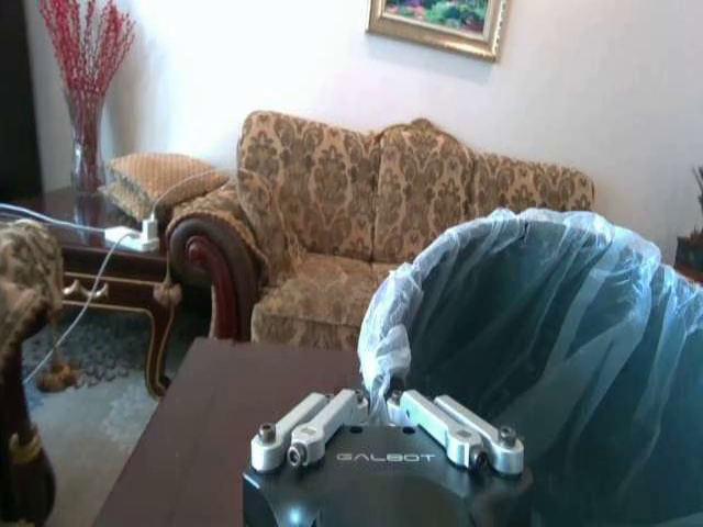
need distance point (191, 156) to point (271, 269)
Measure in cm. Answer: The distance is about 103.3 cm.
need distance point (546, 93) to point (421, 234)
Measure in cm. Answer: The distance is about 114.8 cm.
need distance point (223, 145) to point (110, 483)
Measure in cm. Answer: The distance is about 144.9 cm.
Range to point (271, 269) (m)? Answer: Its depth is about 1.482 m.
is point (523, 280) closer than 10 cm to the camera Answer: no
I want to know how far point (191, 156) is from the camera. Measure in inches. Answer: About 83.7 in from the camera.
